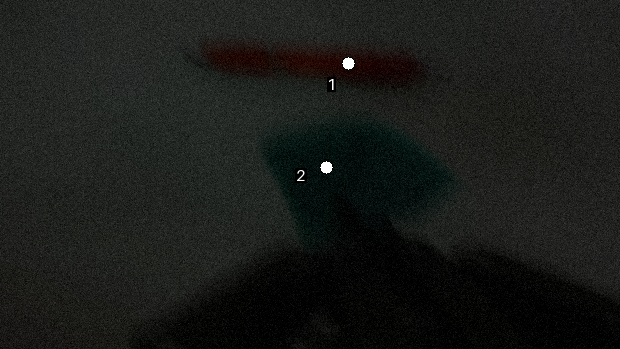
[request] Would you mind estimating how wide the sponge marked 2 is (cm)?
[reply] 5.9 cm
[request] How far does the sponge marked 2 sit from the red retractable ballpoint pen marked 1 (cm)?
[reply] 7.3 cm
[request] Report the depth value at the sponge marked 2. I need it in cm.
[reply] 15.6 cm
